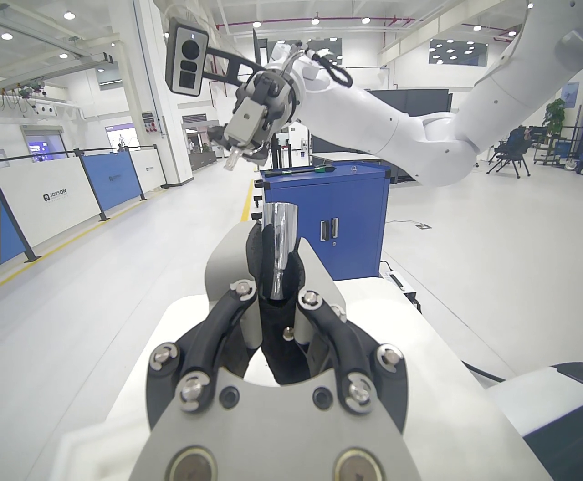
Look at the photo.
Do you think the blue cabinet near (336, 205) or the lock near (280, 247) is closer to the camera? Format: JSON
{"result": "lock"}

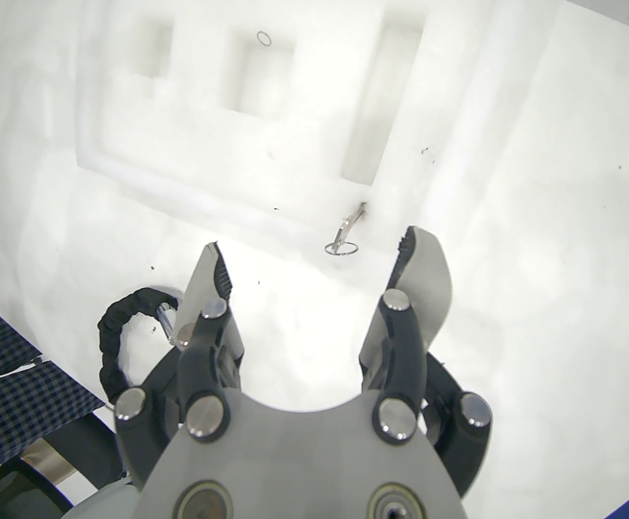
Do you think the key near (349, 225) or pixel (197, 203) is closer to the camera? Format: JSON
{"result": "key near (349, 225)"}

